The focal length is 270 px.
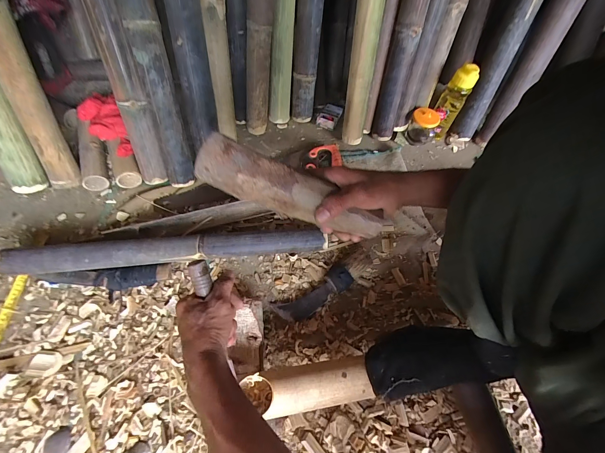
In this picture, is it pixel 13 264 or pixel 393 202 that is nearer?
pixel 393 202

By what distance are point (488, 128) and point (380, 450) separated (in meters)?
0.90

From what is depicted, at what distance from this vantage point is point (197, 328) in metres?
0.33

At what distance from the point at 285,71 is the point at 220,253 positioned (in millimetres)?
565

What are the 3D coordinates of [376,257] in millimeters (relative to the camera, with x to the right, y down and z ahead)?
(175, 72, 648)

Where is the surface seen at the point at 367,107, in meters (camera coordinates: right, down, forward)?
(0.186, -0.344, 0.789)

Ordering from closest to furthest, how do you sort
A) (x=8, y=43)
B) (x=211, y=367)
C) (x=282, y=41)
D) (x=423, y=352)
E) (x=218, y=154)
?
(x=211, y=367)
(x=218, y=154)
(x=423, y=352)
(x=8, y=43)
(x=282, y=41)

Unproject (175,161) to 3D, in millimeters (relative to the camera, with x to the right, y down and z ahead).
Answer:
(-303, -155, 651)

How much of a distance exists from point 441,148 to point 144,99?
0.82 meters

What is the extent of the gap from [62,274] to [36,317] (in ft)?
0.29

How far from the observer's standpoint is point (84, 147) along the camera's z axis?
68.8cm

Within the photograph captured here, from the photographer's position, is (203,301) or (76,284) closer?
(203,301)

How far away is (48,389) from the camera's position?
0.48 metres

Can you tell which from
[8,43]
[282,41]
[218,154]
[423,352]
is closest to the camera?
[218,154]

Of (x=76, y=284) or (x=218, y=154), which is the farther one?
(x=76, y=284)

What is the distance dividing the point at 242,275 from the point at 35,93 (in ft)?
1.84

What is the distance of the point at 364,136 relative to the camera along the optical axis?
0.84 meters

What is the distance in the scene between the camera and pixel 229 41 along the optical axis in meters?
0.67

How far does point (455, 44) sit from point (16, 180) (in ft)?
4.07

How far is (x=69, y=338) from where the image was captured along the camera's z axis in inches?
20.36

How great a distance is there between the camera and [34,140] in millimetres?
592

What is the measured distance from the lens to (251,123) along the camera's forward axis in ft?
2.57

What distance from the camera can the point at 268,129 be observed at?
0.84 metres
